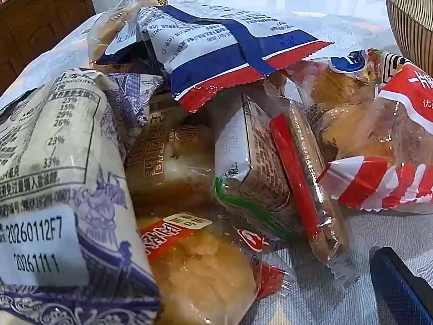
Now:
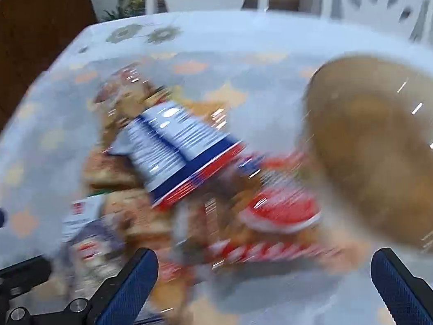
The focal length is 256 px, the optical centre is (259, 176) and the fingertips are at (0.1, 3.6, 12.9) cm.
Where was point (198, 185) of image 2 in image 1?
[266, 79]
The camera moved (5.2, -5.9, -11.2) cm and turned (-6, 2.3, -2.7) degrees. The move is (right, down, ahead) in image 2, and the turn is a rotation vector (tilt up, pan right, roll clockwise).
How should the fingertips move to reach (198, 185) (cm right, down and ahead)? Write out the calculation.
Match in image 1: (266, 79)
Lens distortion: small
Corrected for the turn = (266, 79) rotated by (6, -2.3, 2.7) degrees = (261, 47)
Disparity in y = 47 - 185 = -138 px
Pixels from centre = 47 - 176 = -129 px
Depth = (focal length * move down - pixels from centre * move ahead) / disparity = (256 * (-5.9) - (-129) * (-11.2)) / (-138) = (-1510.4 - 1444.8) / (-138) = -2955.2 / (-138) = 21.4 cm
Right of the camera: about -5.3 cm
Down from the camera: about 0.7 cm
From the fingertips = (right, down, depth) - fingertips = (-5.3, 0.7, 21.4) - (0.1, 3.6, 12.9) = (-5.4, -2.9, 8.5) cm
Between the fingers? no
